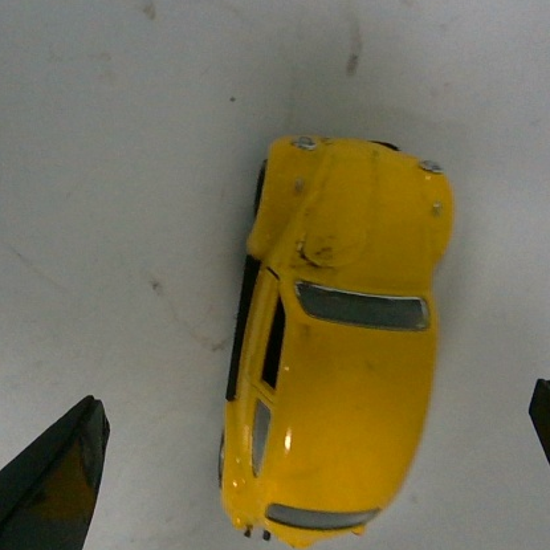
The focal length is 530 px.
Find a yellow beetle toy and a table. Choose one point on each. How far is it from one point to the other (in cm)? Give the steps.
Yellow beetle toy: pixel (339, 342), depth ≈ 10.2 cm
Table: pixel (29, 157), depth ≈ 12.9 cm
Gap in the image plane ≈ 8.3 cm
Depth gap = 12.9 - 10.2 = 2.7 cm
Distance = √(gap in the image plane² + depth gap²) = √(8.3² + 2.7²) = 8.7 cm
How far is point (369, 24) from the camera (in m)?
0.136
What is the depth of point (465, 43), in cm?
14.1
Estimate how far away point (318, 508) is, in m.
0.108
